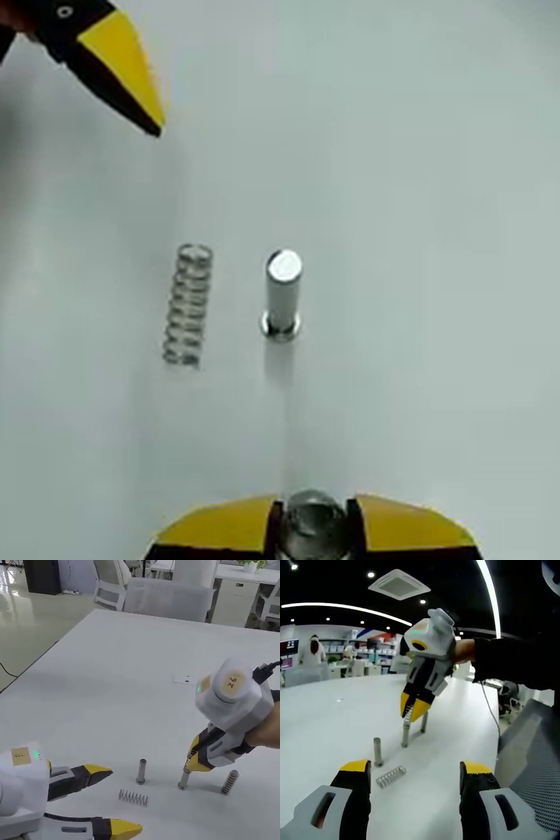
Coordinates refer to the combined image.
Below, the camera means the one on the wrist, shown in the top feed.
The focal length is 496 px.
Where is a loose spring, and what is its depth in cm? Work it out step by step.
Pixel: (190, 307)
Endpoints: (179, 367), (197, 245)
Size in the image = √((197 - 179)² + (367 - 245)²) = 123 px
Real size ≈ 5.6 cm
Distance = focal length · real size / size in the image = 496 · 5.6 / 123 = 22.6 cm
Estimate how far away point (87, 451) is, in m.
0.187
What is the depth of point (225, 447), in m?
0.192
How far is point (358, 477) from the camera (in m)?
0.190
